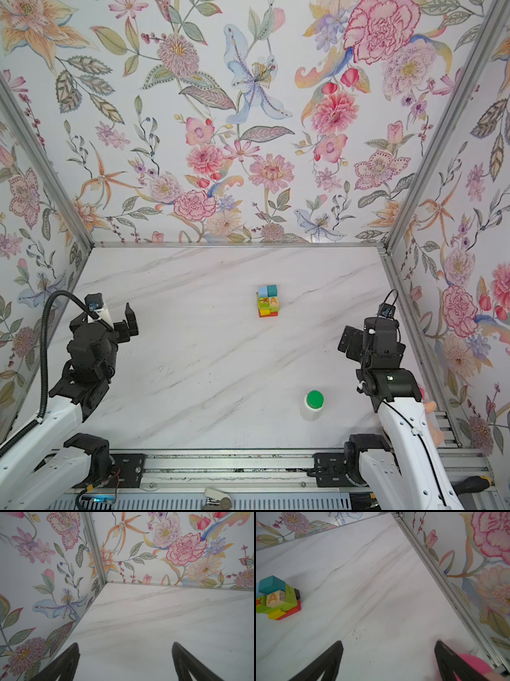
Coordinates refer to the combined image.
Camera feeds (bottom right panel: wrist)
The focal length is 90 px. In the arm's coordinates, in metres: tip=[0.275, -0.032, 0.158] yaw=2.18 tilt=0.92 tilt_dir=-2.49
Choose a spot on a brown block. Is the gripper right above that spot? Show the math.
Brown block: at (297, 593)
Spot straight below the gripper: (390, 643)
Gap right in the image ≈ -0.278 m
Gap up in the image ≈ 0.124 m
Image right, in the arm's axes = (cos(yaw), sin(yaw)) = (cos(2.18), sin(2.18)) = (-0.572, 0.820)
Image up, in the arm's axes = (-sin(yaw), cos(yaw)) = (-0.820, -0.572)
Move = gap right × image right + gap up × image up = -0.278 × (-0.572, 0.820) + 0.124 × (-0.820, -0.572) = (0.057, -0.299) m
Target = tip + move = (0.275, -0.032) + (0.057, -0.299) = (0.332, -0.331) m
Distance to move = √(0.057² + (-0.299)²) = 0.304 m
Lined up (within 0.02 m)? 0.304 ≥ 0.02, so no
